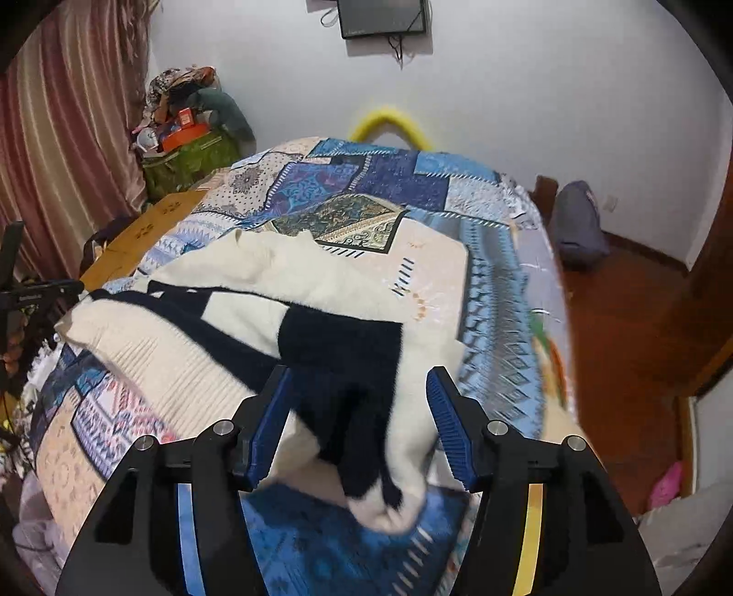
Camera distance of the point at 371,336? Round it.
22 centimetres
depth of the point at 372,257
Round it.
32 centimetres
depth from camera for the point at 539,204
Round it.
67 centimetres
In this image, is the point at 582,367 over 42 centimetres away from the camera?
Yes
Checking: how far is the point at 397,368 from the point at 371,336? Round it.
4 centimetres
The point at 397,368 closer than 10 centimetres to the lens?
No
